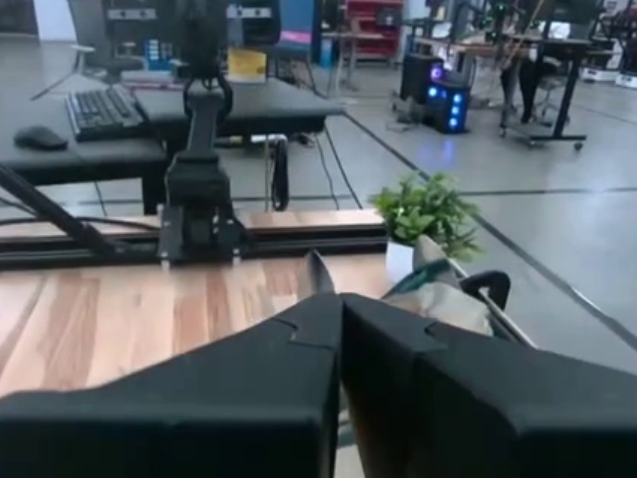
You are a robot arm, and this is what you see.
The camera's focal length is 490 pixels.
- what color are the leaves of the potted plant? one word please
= green
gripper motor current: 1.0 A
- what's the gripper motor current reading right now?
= 1.0 A
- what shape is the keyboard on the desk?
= the keyboard is rectangular.
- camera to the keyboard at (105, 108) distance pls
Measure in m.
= 1.16
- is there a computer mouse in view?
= yes, there's a computer mouse in view.
